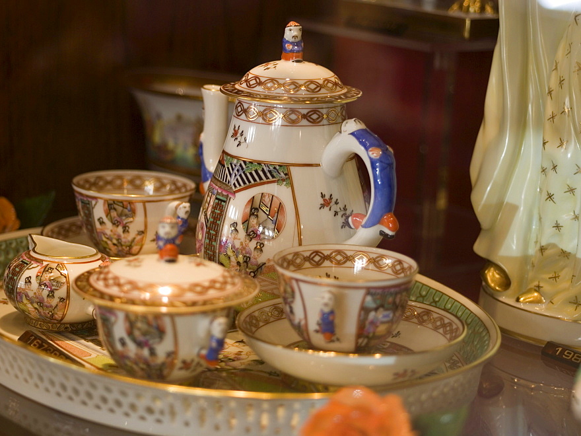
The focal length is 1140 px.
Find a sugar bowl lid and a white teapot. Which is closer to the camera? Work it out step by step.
Sugar bowl lid: at (166, 284), depth ≈ 67.7 cm
White teapot: at (289, 166), depth ≈ 78.9 cm
Depths: 67.7 < 78.9
Answer: sugar bowl lid
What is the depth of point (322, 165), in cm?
79.2
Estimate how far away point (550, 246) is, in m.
0.82
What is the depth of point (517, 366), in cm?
81.1
